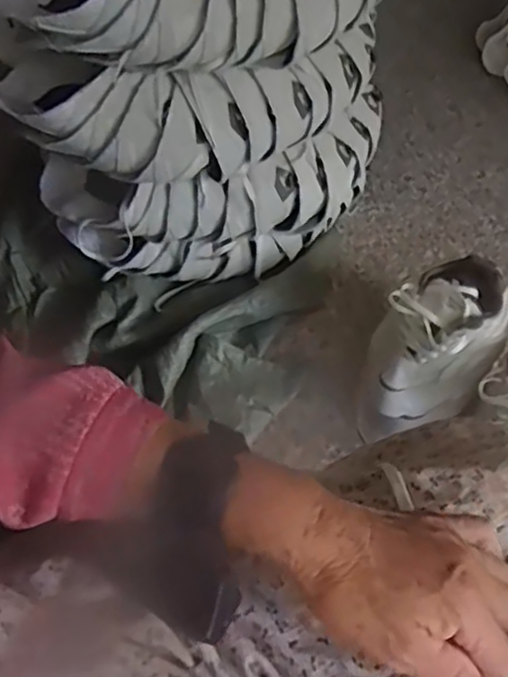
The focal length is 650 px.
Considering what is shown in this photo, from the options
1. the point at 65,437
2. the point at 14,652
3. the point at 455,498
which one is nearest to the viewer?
the point at 14,652

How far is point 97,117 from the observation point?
28.71 inches

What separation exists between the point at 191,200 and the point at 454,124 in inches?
24.22

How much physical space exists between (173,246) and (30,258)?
261mm

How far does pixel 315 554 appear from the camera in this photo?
0.313 meters

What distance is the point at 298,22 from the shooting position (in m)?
0.654

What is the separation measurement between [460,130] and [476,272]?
19.62 inches

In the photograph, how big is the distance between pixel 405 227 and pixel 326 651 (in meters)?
0.798

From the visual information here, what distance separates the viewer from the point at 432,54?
1.258m

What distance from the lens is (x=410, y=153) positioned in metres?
1.134

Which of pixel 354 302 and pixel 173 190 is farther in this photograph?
pixel 354 302

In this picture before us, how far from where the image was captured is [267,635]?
37.0 cm

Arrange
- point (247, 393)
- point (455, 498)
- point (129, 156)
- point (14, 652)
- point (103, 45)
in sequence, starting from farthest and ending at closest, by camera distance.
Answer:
point (247, 393)
point (129, 156)
point (103, 45)
point (455, 498)
point (14, 652)

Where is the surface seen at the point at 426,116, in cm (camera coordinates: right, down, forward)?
(32.7, -42.2, 117.4)

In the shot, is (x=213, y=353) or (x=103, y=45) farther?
(x=213, y=353)

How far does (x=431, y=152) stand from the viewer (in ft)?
3.726

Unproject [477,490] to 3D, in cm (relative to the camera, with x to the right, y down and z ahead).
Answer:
(13.8, 9.2, 39.4)

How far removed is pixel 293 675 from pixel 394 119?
101.8 centimetres

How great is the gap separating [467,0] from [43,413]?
134.2 centimetres

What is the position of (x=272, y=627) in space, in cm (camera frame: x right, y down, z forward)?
(1.2, 15.7, 37.0)

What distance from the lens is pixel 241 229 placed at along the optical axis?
874mm

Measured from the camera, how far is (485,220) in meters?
1.051

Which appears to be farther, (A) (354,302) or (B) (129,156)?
(A) (354,302)
